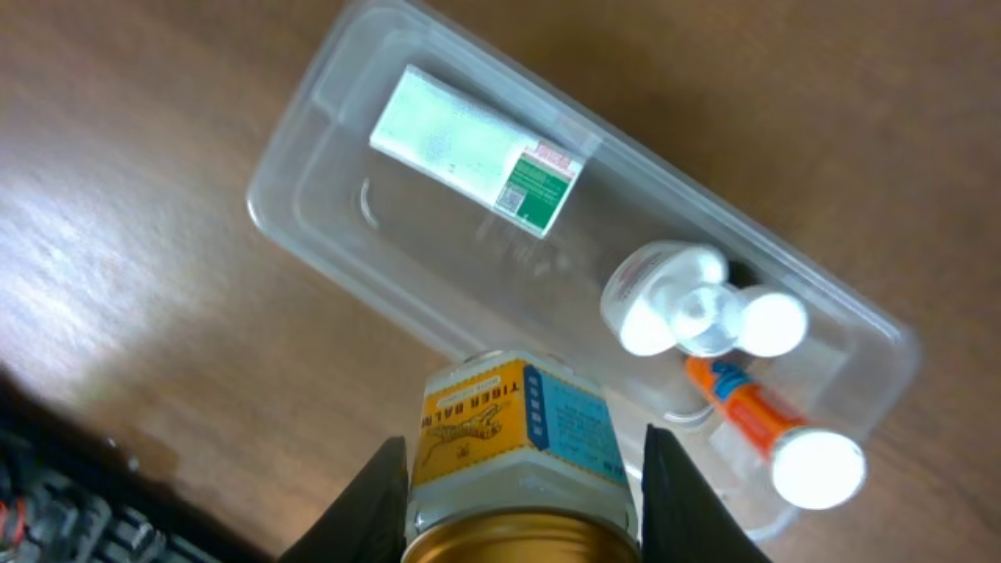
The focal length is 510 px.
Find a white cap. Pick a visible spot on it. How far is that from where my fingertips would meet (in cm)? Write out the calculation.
Where the fingertips would meet: at (495, 466), depth ≈ 9.5 cm
White cap: at (818, 460), depth ≈ 20.4 cm
Ahead = object depth - fingertip depth = 20.4 - 9.5 = 10.9 cm
Right of the fingertips ≈ 13.1 cm
Down from the fingertips ≈ 3.8 cm
Distance = √(ahead² + right² + down²) = √(10.9² + 13.1² + 3.8²) = 17.5 cm
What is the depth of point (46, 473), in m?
0.363
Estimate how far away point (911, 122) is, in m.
0.315
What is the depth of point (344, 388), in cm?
36.6
